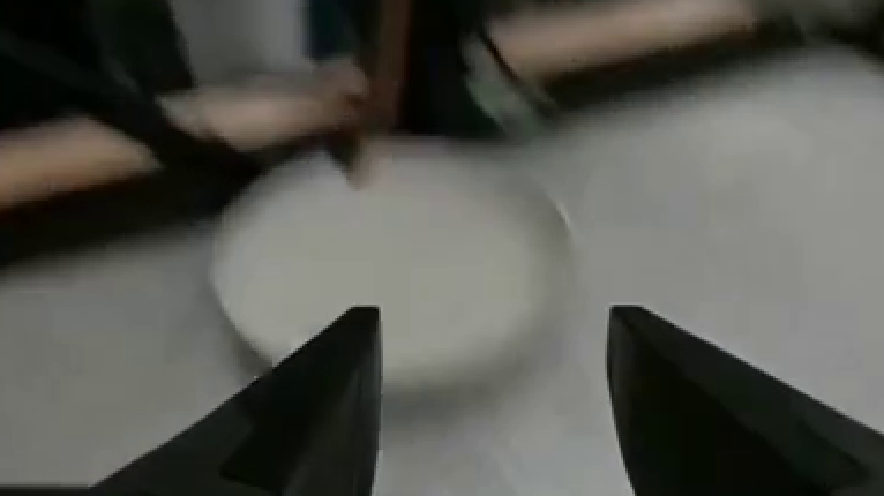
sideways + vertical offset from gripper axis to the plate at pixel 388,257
Left: 3.1 cm and down: 12.5 cm.
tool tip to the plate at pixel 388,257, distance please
32.5 cm.
